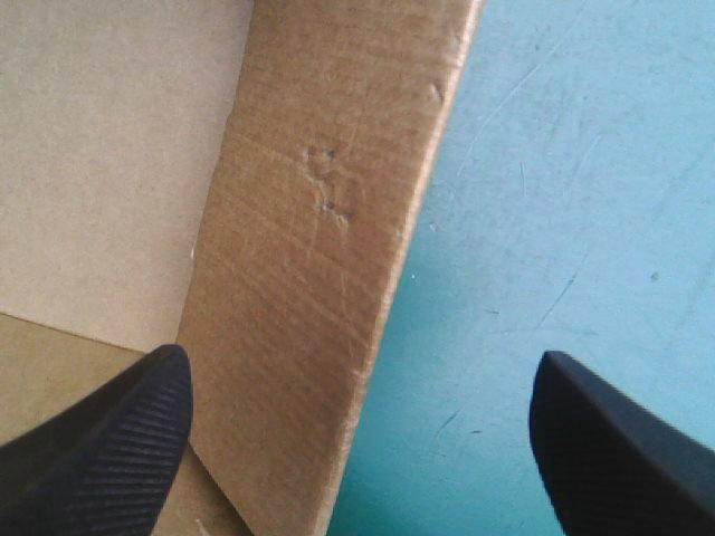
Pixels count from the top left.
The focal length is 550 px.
what is distance of the spot at column 70, row 243 to the camera
Measure in cm. Leave out the unit.
Answer:
25.3
Depth to the spot at column 410, row 209, please. Measure in cm. Leave out the unit.
Answer:
13.1
Which would the camera see as farther away: the spot at column 116, row 313 or the spot at column 637, row 469?
Answer:
spot at column 116, row 313
Please give distance of the spot at column 593, row 335 from the spot at column 668, row 49. Measure in cm. Leave out the unit.
Answer:
13.2
How far does the spot at column 593, row 335 lie from the point of view of this shot in cm? Leave out the unit.
Answer:
25.4
